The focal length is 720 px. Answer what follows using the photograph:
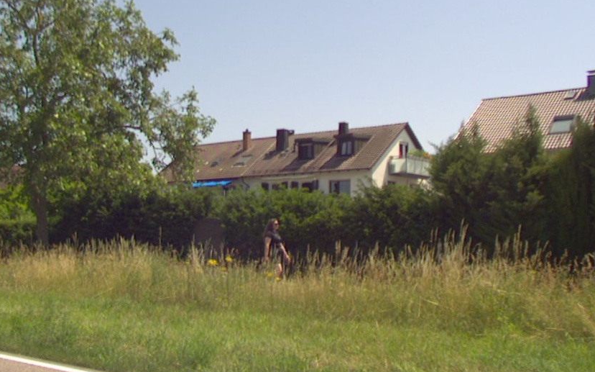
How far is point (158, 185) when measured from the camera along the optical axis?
84.8 ft

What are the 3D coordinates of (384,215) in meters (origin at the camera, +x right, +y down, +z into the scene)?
(2.15, 0.74, 18.58)

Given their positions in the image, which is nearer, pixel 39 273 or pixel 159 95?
pixel 39 273

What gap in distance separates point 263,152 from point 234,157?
122 inches

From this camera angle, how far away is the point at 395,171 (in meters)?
54.3

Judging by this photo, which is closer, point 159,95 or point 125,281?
point 125,281

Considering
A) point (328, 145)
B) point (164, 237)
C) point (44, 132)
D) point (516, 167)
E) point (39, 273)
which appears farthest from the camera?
point (328, 145)

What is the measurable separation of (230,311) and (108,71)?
1463cm

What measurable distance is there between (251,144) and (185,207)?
42.4 meters

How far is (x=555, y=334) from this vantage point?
28.3 ft

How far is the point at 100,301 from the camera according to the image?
12.3m

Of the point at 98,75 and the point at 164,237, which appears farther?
the point at 164,237

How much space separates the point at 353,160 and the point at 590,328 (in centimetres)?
4570

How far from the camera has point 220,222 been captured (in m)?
21.7

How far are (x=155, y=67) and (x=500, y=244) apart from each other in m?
12.0

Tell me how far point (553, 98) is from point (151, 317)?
140ft

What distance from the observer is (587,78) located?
47.7m

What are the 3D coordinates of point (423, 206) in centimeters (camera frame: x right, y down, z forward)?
(297, 48, 1776)

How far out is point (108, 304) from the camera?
11350 millimetres

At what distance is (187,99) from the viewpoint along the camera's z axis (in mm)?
24160

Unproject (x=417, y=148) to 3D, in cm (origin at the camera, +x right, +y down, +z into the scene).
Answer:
(922, -285, 5845)

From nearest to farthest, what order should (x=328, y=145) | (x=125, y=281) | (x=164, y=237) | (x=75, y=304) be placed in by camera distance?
1. (x=75, y=304)
2. (x=125, y=281)
3. (x=164, y=237)
4. (x=328, y=145)

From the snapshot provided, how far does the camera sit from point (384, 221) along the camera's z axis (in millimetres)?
18500
